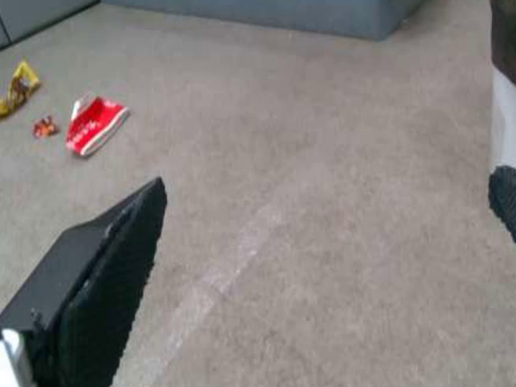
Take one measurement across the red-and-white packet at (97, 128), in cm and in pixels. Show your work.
Physical span ≈ 8.9 cm
Edges: (72, 116), (111, 135)
Span in the image = √((111 - 72)² + (135 - 116)²) = 43 px
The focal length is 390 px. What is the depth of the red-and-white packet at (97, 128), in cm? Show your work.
Distance = focal length · physical span / span in the image = 390 · 8.9 / 43 = 80.7 cm
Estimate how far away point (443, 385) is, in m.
0.35
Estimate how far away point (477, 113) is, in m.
0.67
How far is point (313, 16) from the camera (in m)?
1.07
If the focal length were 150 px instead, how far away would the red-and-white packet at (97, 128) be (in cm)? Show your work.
Distance = focal length · physical span / span in the image = 150 · 8.9 / 43 = 31.0 cm
